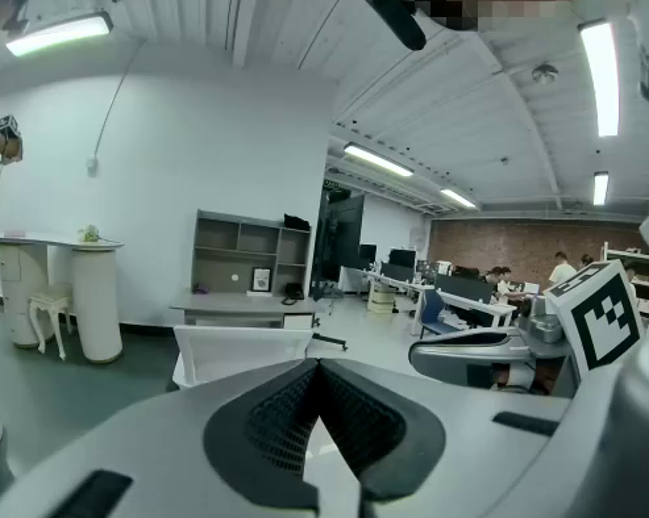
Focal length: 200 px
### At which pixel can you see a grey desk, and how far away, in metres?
(240, 310), 1.17 m

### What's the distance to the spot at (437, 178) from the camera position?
3.76 m.

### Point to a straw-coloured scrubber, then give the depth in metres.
No straw-coloured scrubber visible.

